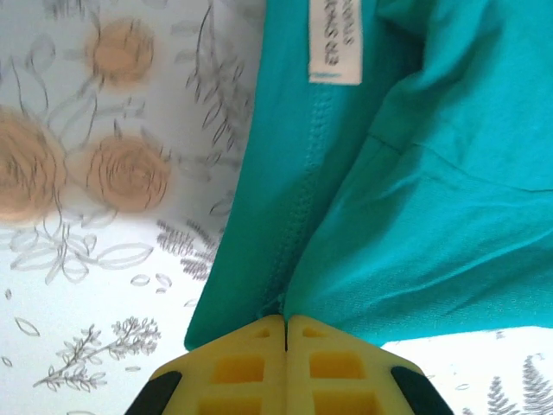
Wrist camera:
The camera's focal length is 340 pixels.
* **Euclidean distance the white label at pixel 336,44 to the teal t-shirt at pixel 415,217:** 6.3 cm
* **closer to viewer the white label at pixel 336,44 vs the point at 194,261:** the white label at pixel 336,44
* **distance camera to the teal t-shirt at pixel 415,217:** 11.6 cm
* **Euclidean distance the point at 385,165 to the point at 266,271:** 5.4 cm
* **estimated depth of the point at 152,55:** 10.8 cm
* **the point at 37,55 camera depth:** 10.5 cm
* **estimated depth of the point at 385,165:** 11.6 cm
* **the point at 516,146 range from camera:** 12.0 cm
